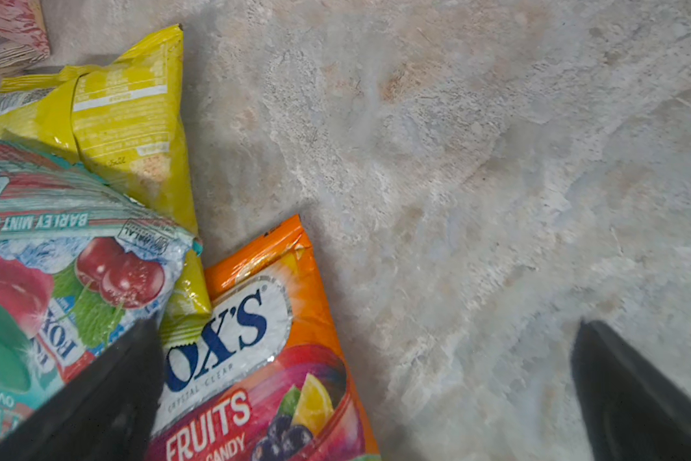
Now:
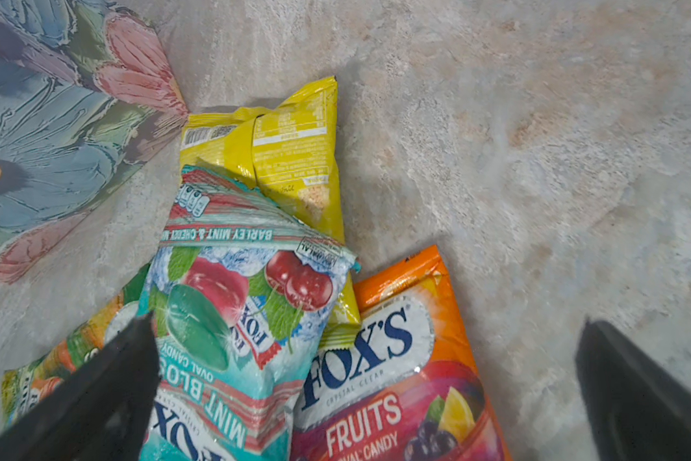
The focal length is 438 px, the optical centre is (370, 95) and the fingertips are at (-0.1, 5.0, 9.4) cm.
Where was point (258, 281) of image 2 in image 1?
[66, 279]
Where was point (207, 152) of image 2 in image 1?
[15, 122]
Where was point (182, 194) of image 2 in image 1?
out of view
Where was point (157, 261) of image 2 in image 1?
out of view
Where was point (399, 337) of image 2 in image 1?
[252, 324]
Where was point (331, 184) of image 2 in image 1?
[173, 152]
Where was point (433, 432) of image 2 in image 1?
[286, 428]
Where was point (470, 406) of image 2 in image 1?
[329, 393]
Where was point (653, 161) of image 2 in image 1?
[525, 109]
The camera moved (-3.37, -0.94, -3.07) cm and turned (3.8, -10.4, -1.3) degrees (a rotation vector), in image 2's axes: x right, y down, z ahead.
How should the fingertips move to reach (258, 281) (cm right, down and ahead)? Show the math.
Match in image 1: (66, 279)
Lens distortion: small
With the camera's turn undone = (66, 279) rotated by (-3.8, 10.4, 1.3) degrees = (161, 288)
Disparity in x = 161 - 258 = -97 px
Pixels from centre = 161 - 370 = -209 px
Depth = (focal length · move right - pixels from centre · move ahead) / disparity = (438 · (-3.37) - (-209) · (-3.07)) / (-97) = (-1476.06 - 641.63) / (-97) = -2117.69 / (-97) = 21.8 cm
Right of the camera ≈ -5.6 cm
Down from the camera ≈ 8.7 cm
From the fingertips = (right, down, depth) - fingertips = (-5.6, 8.7, 21.8) - (-0.1, 5.0, 9.4) = (-5.5, 3.7, 12.4) cm
Between the fingers? no
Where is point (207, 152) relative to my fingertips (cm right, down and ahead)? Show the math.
Match in image 1: (15, 122)
Lens distortion: small
With the camera's turn undone = (15, 122) rotated by (-3.8, 10.4, 1.3) degrees = (129, 140)
Disparity in x = 129 - 207 = -78 px
Pixels from centre = 129 - 370 = -241 px
Depth = (focal length · move right - pixels from centre · move ahead) / disparity = (438 · (-3.37) - (-241) · (-3.07)) / (-78) = (-1476.06 - 739.87) / (-78) = -2215.93 / (-78) = 28.4 cm
Right of the camera ≈ -10.6 cm
Down from the camera ≈ 3.4 cm
From the fingertips = (right, down, depth) - fingertips = (-10.6, 3.4, 28.4) - (-0.1, 5.0, 9.4) = (-10.5, -1.6, 19.0) cm
Between the fingers? no
